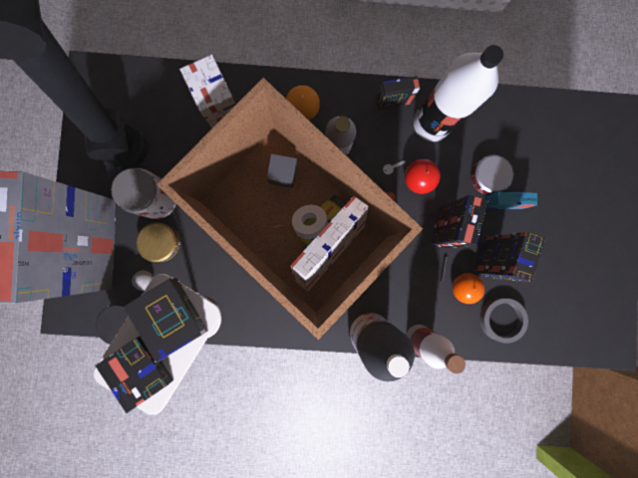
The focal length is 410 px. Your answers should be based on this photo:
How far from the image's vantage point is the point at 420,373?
170.7cm

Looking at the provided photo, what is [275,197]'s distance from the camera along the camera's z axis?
91.4 cm

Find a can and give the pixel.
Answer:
[158, 242]

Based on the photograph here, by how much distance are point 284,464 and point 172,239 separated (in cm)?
123.6

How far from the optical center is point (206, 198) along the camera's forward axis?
0.910 m

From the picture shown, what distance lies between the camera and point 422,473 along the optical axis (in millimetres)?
1685

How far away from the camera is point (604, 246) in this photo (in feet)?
3.055

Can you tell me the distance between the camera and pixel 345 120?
0.780m

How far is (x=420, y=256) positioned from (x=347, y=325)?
0.225 m

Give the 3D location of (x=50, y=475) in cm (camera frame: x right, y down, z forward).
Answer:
(-108.6, 95.7, 164.7)

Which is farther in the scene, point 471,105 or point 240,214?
point 240,214

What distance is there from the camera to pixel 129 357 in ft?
1.980

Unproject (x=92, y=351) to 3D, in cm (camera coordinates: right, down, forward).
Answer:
(-93.3, 46.1, 167.7)

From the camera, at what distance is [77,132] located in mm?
914

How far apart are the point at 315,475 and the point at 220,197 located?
1.326m

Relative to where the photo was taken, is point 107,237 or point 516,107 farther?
point 516,107

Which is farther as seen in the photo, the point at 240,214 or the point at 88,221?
the point at 240,214

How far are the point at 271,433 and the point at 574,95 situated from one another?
5.136 feet

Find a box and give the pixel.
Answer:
[208, 90]
